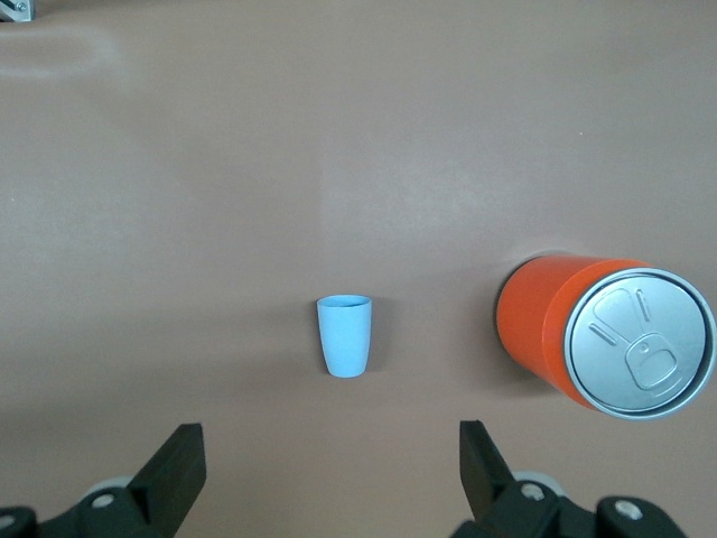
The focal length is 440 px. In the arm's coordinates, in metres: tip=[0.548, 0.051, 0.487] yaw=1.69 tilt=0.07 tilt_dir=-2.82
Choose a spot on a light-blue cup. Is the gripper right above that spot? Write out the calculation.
Light-blue cup: at (344, 314)
Spot straight below the gripper: (355, 294)
Gap right in the image ~ -0.016 m
Gap up in the image ~ -0.021 m
Image right, in the arm's axes = (cos(yaw), sin(yaw)) = (cos(1.69), sin(1.69)) = (-0.119, 0.993)
Image up, in the arm's axes = (-sin(yaw), cos(yaw)) = (-0.993, -0.119)
Move = gap right * image right + gap up * image up = -0.016 * (-0.119, 0.993) + (-0.021) * (-0.993, -0.119) = (0.023, -0.013) m
New position = tip + move = (0.548, 0.051) + (0.023, -0.013) = (0.571, 0.038) m
Length of the move = sqrt(0.023**2 + (-0.013)**2) = 0.026 m
Lined up (within 0.02 m)? 0.026 >= 0.02, so no
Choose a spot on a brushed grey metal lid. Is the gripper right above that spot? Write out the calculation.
Brushed grey metal lid: at (641, 327)
Spot straight below the gripper: (355, 294)
Gap right in the image ~ 0.309 m
Gap up in the image ~ -0.019 m
Image right, in the arm's axes = (cos(yaw), sin(yaw)) = (cos(1.69), sin(1.69)) = (-0.119, 0.993)
Image up, in the arm's axes = (-sin(yaw), cos(yaw)) = (-0.993, -0.119)
Move = gap right * image right + gap up * image up = 0.309 * (-0.119, 0.993) + (-0.019) * (-0.993, -0.119) = (-0.018, 0.309) m
New position = tip + move = (0.548, 0.051) + (-0.018, 0.309) = (0.530, 0.360) m
Length of the move = sqrt((-0.018)**2 + 0.309**2) = 0.310 m
Lined up (within 0.02 m)? 0.310 >= 0.02, so no
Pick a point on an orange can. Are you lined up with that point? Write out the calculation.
Orange can: at (616, 331)
Spot straight below the gripper: (355, 294)
Gap right in the image ~ 0.282 m
Gap up in the image ~ -0.022 m
Image right, in the arm's axes = (cos(yaw), sin(yaw)) = (cos(1.69), sin(1.69)) = (-0.119, 0.993)
Image up, in the arm's axes = (-sin(yaw), cos(yaw)) = (-0.993, -0.119)
Move = gap right * image right + gap up * image up = 0.282 * (-0.119, 0.993) + (-0.022) * (-0.993, -0.119) = (-0.012, 0.283) m
New position = tip + move = (0.548, 0.051) + (-0.012, 0.283) = (0.536, 0.334) m
Length of the move = sqrt((-0.012)**2 + 0.283**2) = 0.283 m
Lined up (within 0.02 m)? 0.283 >= 0.02, so no
